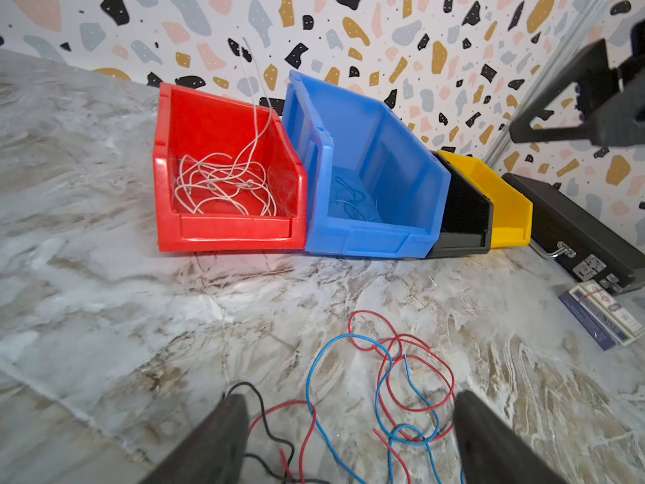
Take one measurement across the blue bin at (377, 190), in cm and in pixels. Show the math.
Real span ≈ 15.8 cm
Edges: (302, 162), (449, 173)
Span in the image = √((449 − 302)² + (173 − 162)²) = 147 px
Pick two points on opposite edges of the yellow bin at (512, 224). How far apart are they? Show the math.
Real span ≈ 17.8 cm
Edges: (473, 158), (523, 245)
Span in the image = √((523 − 473)² + (245 − 158)²) = 100 px
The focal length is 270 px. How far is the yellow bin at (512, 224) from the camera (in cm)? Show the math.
Depth = focal length × real span / span in the image = 270 × 17.8 / 100 = 48.1 cm
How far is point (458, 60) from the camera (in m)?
0.614
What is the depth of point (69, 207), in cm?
22.7
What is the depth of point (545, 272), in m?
0.482
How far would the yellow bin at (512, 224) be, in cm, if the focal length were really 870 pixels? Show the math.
Depth = focal length × real span / span in the image = 870 × 17.8 / 100 = 154.9 cm
